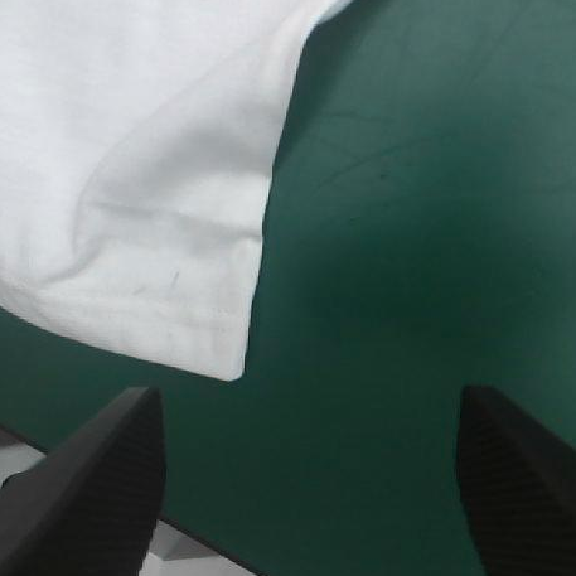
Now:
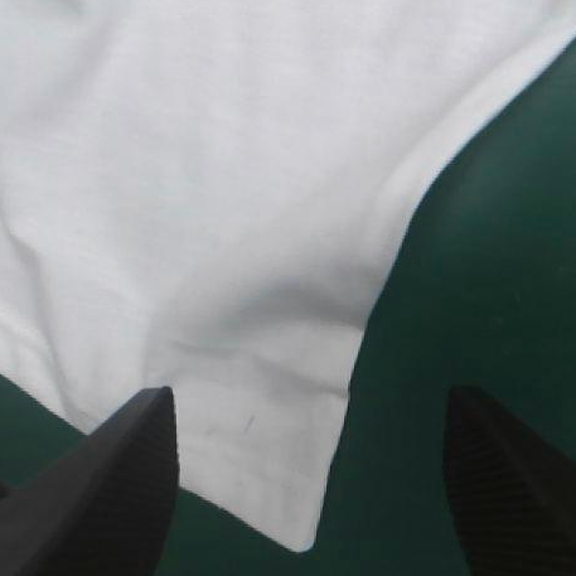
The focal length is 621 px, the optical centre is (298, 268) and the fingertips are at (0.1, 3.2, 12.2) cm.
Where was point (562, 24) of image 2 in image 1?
out of view
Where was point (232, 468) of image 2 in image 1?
[163, 322]
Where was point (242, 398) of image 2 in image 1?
[167, 256]
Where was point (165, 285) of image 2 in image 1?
[89, 159]
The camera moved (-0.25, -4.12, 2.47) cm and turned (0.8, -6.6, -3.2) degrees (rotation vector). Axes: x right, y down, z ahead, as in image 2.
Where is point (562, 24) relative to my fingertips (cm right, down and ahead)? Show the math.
Same point in image 1: out of view, so can't triangulate
Depth by eye ~ 12.8 cm
Right of the camera = (x - centre x) * depth / focal length = (562 - 298) * 12.8 / 621 = 5.4 cm
Down from the camera = (y - centre y) * depth / focal length = (24 - 268) * 12.8 / 621 = -5.0 cm
From the fingertips = (right, down, depth) - fingertips = (5.4, -5.0, 12.8) - (0.1, 3.2, 12.2) = (5.3, -8.2, 0.6) cm
Between the fingers? no
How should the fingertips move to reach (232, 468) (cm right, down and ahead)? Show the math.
Same point in image 1: (163, 322)
Lens distortion: small
Without the rotation = (163, 322) rotated by (-0.8, 6.6, 3.2) degrees = (233, 324)
Parallax in y = 324 - 468 = -144 px
Pixels from centre = 324 - 268 = 56 px
Depth = (focal length * move down - pixels from centre * move ahead) / parallax = (621 * (-4.12) - 56 * 2.47) / (-144) = (-2558.52 - 138.32) / (-144) = -2696.84 / (-144) = 18.7 cm
Right of the camera = (x - centre x) * depth / focal length = (232 - 298) * 18.7 / 621 = -2.0 cm
Down from the camera = (y - centre y) * depth / focal length = (468 - 268) * 18.7 / 621 = 6.0 cm
From the fingertips = (right, down, depth) - fingertips = (-2.0, 6.0, 18.7) - (0.1, 3.2, 12.2) = (-2.1, 2.8, 6.5) cm
Between the fingers? no
